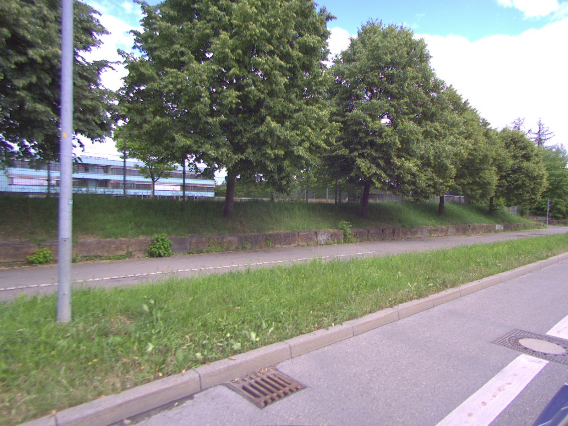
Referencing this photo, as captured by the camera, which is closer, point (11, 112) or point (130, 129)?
point (11, 112)

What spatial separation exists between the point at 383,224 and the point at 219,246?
10244mm

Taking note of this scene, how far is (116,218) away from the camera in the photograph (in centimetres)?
1229

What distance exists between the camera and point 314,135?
38.4ft

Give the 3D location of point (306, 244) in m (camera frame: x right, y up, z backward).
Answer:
(1.01, -1.33, -15.47)

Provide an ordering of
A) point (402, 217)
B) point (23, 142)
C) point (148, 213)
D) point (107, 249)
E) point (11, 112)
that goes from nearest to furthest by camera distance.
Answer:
point (11, 112) < point (23, 142) < point (107, 249) < point (148, 213) < point (402, 217)

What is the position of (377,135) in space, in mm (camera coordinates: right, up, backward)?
(4512, 3575, -16764)

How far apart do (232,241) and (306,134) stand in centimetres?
472

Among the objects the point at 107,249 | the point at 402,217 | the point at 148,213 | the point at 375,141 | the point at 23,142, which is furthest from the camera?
the point at 402,217

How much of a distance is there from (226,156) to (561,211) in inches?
1761

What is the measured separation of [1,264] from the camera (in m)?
9.24

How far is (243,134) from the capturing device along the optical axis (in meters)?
11.8

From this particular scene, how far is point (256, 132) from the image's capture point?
11845 millimetres

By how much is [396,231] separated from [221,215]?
10.2 metres

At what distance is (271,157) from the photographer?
38.2 feet

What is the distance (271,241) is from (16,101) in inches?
363

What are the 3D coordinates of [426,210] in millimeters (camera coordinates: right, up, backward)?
(10377, 198, -25413)

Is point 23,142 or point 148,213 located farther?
point 148,213

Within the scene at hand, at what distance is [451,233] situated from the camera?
76.8ft

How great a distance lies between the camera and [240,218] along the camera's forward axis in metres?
15.0

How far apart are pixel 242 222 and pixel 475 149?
651 inches

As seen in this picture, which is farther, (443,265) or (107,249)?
(107,249)

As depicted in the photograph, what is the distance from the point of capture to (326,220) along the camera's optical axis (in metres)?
18.4
